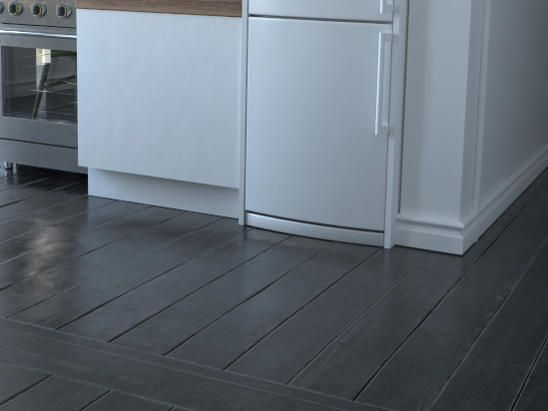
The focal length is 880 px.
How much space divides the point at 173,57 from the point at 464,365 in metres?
1.77

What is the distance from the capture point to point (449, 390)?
2.14 meters

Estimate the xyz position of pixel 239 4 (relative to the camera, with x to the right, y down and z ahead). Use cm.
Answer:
(-13, -75, 326)

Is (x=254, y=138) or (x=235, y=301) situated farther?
(x=254, y=138)

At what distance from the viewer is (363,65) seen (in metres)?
3.07

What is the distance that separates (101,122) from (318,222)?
1050mm

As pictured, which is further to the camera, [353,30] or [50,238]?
[50,238]

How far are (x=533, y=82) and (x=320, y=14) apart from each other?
1480 mm

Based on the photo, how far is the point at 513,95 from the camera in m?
3.72

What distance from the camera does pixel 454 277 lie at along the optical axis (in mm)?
2909

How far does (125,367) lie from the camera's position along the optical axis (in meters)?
2.24

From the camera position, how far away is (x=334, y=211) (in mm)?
3242

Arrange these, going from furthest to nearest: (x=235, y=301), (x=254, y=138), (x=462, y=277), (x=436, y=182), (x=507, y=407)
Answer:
(x=254, y=138) → (x=436, y=182) → (x=462, y=277) → (x=235, y=301) → (x=507, y=407)

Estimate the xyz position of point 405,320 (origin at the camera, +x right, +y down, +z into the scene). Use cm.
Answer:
(38, 33, 256)

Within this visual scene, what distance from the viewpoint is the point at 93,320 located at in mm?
2541

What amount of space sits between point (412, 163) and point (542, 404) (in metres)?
1.25

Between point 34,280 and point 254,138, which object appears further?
point 254,138

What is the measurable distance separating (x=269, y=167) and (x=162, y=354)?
117cm

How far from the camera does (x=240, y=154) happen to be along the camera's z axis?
11.1 feet

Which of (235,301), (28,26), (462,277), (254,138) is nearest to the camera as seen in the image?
(235,301)

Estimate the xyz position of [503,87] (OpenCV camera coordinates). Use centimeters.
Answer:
(94, -48, 353)

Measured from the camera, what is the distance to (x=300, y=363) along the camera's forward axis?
7.48 ft

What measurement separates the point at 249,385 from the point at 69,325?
24.4 inches
